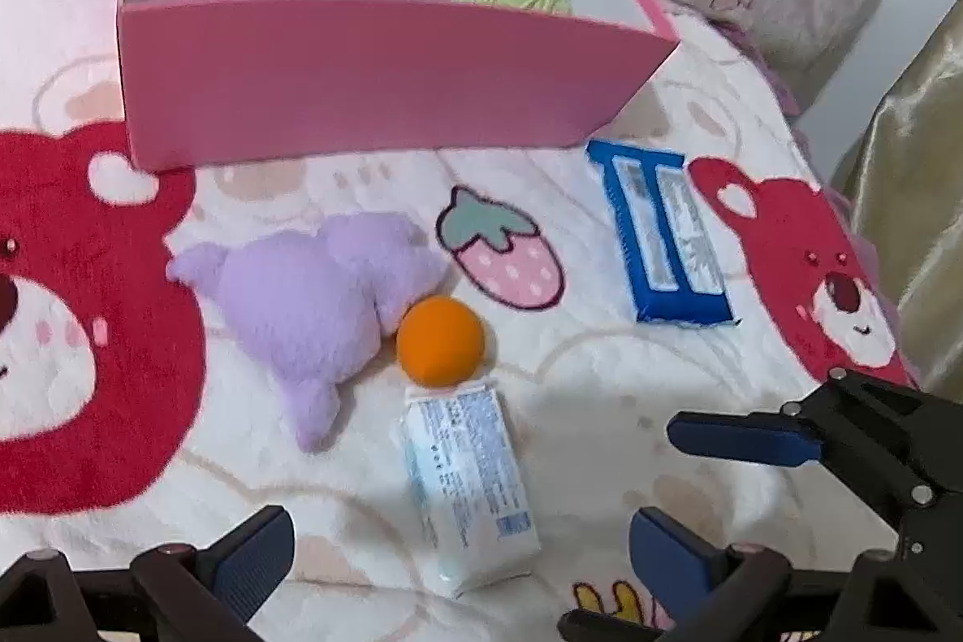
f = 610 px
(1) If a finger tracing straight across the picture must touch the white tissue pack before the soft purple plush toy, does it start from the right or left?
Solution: right
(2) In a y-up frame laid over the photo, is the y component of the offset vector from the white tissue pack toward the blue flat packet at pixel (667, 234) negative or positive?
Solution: positive
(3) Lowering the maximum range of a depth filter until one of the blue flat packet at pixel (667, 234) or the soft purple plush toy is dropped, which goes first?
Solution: the blue flat packet
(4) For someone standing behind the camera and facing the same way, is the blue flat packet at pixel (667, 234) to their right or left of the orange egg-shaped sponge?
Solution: right
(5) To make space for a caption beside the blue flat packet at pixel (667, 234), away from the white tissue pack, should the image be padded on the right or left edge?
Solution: right
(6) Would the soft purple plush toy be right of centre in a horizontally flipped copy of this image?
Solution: yes
